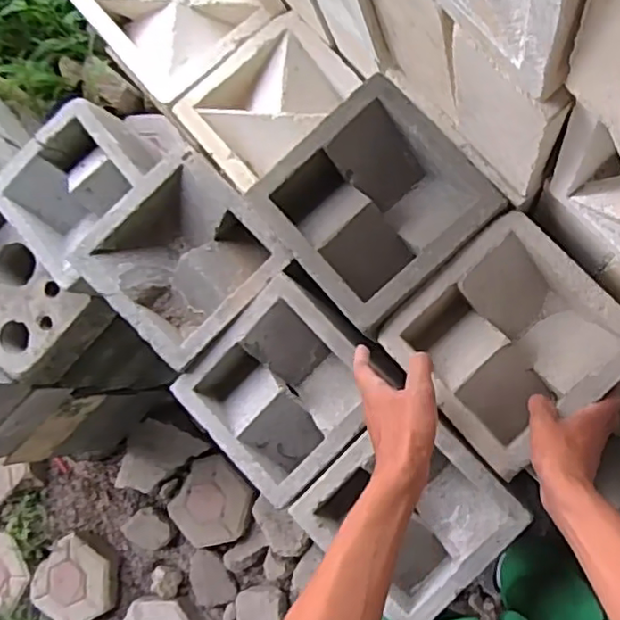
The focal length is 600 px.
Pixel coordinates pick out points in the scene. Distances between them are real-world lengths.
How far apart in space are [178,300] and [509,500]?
0.47 m

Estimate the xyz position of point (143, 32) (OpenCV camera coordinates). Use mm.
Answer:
(-211, -366, 877)

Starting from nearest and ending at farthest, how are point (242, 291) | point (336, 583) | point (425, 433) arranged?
point (336, 583) < point (425, 433) < point (242, 291)

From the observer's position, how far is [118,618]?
4.890ft

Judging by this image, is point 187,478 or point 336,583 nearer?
point 336,583

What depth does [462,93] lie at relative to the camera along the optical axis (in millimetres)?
525

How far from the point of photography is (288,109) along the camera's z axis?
2.525 ft

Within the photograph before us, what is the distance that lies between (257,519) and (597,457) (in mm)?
997

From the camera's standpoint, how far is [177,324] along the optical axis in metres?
0.81

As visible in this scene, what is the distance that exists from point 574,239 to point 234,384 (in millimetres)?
444

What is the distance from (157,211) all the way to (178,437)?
0.77m

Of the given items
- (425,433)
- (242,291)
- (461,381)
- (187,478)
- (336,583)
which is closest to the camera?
(336,583)

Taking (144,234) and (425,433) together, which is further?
(144,234)

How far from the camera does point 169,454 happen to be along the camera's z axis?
4.792 feet

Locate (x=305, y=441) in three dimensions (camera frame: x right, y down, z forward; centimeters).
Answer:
(-0.1, 16.4, 75.5)

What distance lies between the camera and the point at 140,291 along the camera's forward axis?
0.78 m

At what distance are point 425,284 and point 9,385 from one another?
0.78 metres

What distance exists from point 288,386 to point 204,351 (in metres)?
0.11

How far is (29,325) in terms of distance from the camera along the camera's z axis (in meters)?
1.06

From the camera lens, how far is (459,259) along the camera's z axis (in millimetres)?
603

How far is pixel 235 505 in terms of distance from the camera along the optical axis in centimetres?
139.2

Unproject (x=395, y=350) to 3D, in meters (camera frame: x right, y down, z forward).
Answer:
(0.090, 0.042, 0.614)

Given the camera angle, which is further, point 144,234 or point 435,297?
point 144,234
